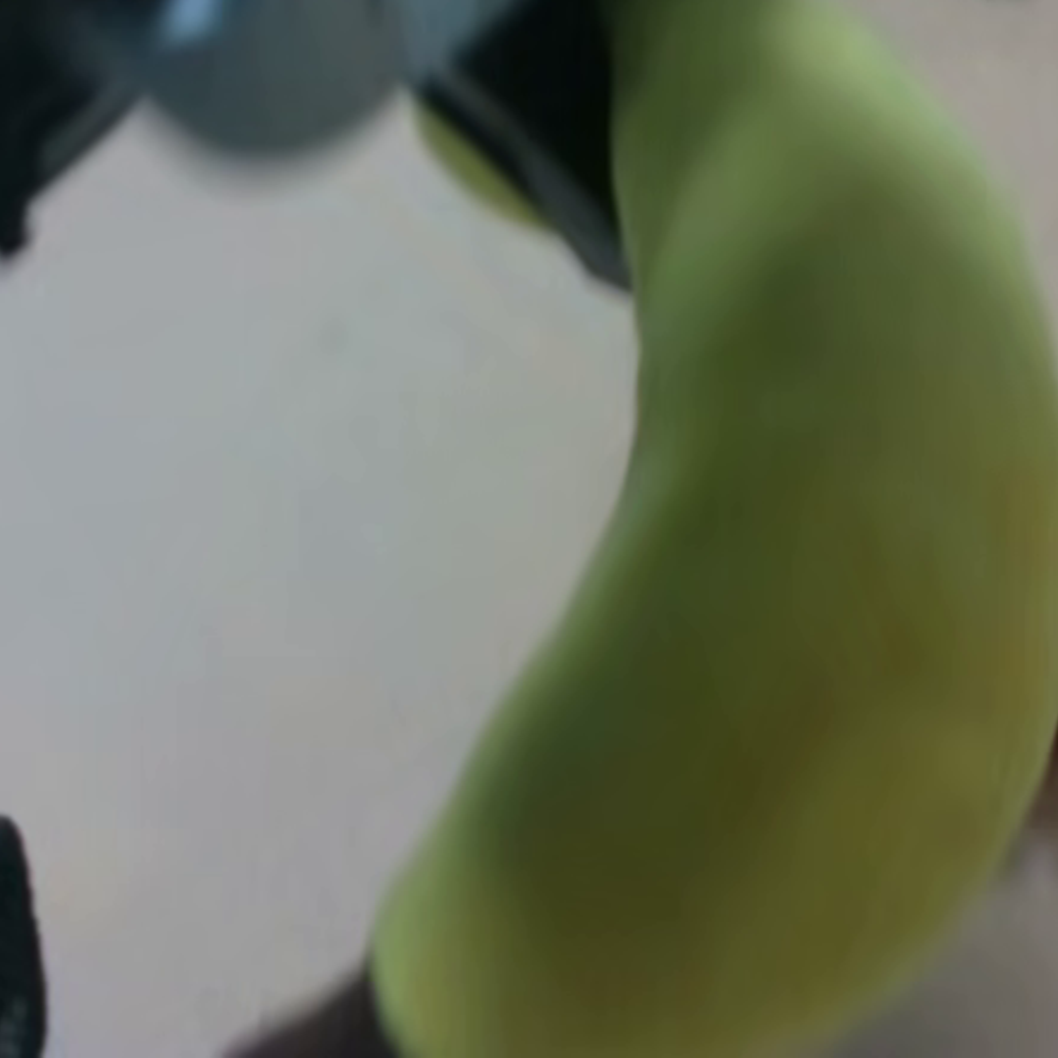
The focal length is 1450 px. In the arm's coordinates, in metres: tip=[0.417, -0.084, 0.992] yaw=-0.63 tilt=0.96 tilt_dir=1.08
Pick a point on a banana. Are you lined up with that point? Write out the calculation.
Banana: at (839, 583)
Where the gripper would land, going straight down: (587, 902)
Gap right in the picture ≈ 0.026 m
Gap up in the picture ≈ 0.027 m
Picture right, in the arm's axes = (cos(yaw), sin(yaw)) = (cos(-0.63), sin(-0.63)) = (0.808, -0.589)
Picture up, in the arm's axes = (-sin(yaw), cos(yaw)) = (0.589, 0.808)
Move = gap right * picture right + gap up * picture up = 0.026 * (0.808, -0.589) + 0.027 * (0.589, 0.808) = (0.037, 0.007) m
New position = tip + move = (0.417, -0.084) + (0.037, 0.007) = (0.454, -0.077) m
Distance to move = sqrt(0.037^2 + 0.007^2) = 0.038 m
Lined up (within 0.02 m)? 0.038 >= 0.02, so no
